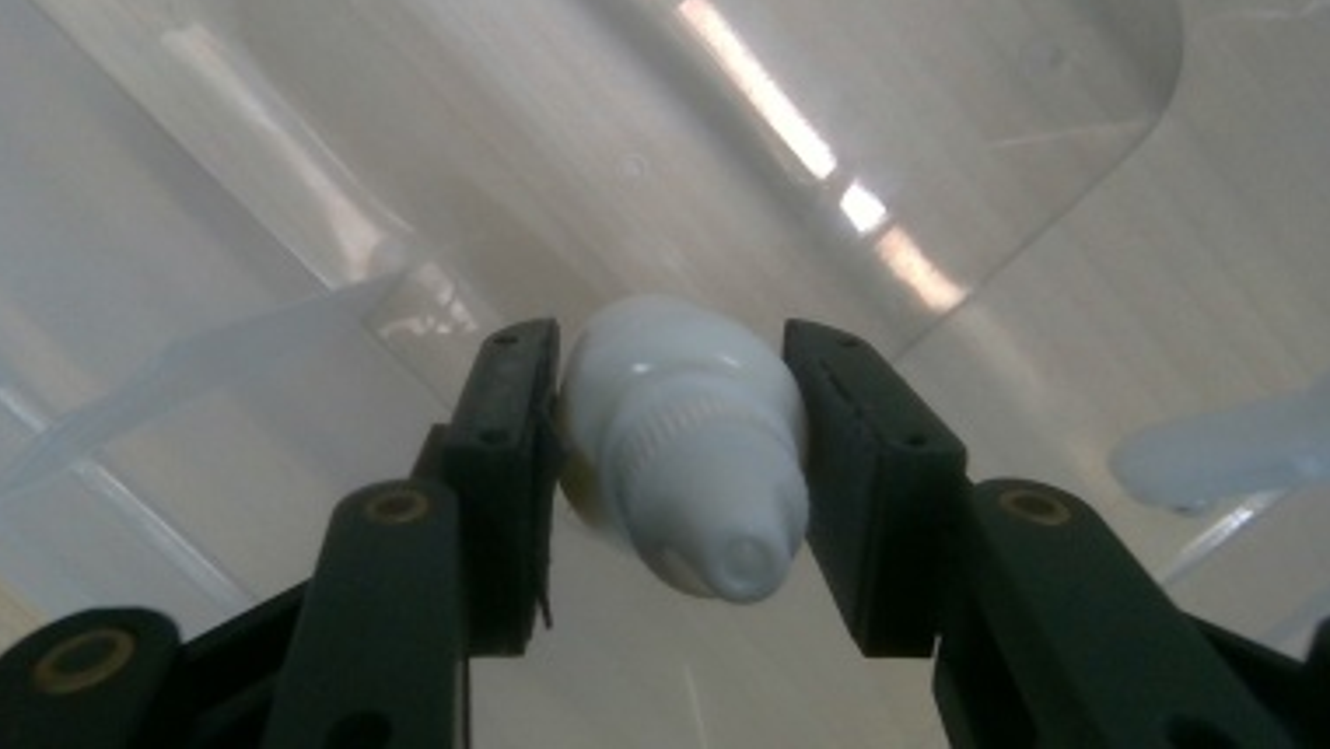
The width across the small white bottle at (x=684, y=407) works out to 1.0in.
